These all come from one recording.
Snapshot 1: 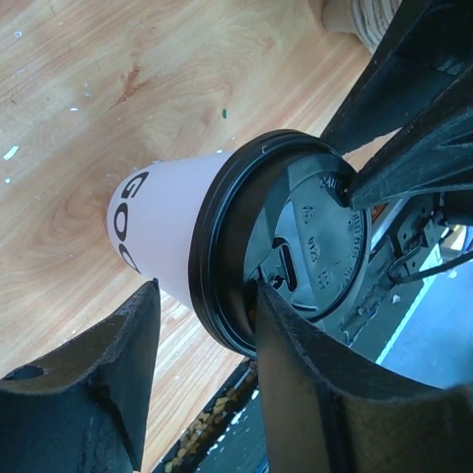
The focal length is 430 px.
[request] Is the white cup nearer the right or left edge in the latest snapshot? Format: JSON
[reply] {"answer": "left"}
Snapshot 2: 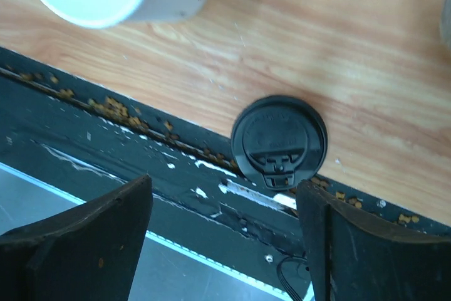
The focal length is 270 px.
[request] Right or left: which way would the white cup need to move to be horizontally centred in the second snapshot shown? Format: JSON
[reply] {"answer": "right"}
